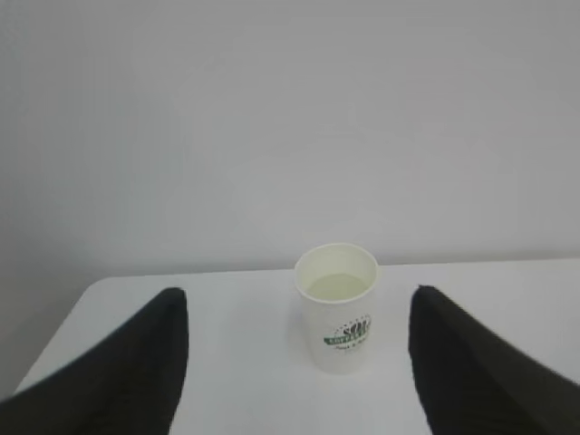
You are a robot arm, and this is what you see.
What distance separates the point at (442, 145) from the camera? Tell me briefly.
The point at (442, 145) sits 51.1 cm from the camera.
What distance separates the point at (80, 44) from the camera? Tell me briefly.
The point at (80, 44) sits 47.1 cm from the camera.
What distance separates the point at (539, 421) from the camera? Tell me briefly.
The point at (539, 421) sits 6.4 cm from the camera.
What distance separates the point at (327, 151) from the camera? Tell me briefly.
The point at (327, 151) sits 52.5 cm from the camera.
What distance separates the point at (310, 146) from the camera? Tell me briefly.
The point at (310, 146) sits 52.2 cm from the camera.
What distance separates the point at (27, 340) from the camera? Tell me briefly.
The point at (27, 340) sits 69.6 cm from the camera.
